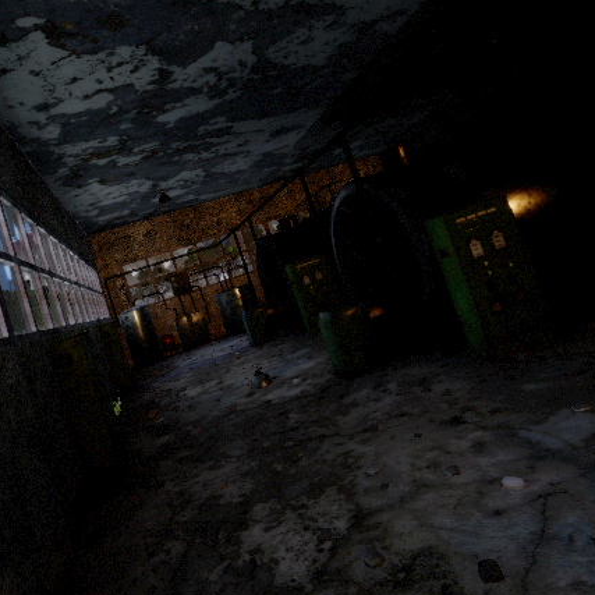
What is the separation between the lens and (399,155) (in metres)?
9.68

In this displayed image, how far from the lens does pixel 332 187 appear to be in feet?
83.0

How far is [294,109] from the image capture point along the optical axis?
13.2m

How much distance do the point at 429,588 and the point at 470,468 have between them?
158 cm

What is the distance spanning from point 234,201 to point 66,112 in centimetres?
1519

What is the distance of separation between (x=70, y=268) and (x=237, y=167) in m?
8.25

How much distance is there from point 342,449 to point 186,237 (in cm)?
1824

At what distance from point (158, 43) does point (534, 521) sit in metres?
8.17

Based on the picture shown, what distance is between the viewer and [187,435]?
8.63m

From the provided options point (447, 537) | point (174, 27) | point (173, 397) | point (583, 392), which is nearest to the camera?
point (447, 537)

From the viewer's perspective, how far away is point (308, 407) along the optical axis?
8151 mm

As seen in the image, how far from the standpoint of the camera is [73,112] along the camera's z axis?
8429mm

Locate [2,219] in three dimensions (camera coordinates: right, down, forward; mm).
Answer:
(-4542, -1185, 6259)

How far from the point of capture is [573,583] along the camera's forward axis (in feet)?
10.9

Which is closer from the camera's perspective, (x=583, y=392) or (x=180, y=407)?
(x=583, y=392)

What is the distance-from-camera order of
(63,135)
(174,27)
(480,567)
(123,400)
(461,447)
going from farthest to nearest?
(123,400), (63,135), (174,27), (461,447), (480,567)

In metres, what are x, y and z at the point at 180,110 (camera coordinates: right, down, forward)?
(-2.89, -4.61, 10.29)

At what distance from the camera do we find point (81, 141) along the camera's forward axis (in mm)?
9964

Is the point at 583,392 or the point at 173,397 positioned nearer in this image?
the point at 583,392

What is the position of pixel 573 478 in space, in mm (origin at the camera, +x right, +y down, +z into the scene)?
(2303, 1499, 4339)

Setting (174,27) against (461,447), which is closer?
(461,447)

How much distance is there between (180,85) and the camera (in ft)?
29.5

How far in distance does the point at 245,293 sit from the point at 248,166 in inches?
246
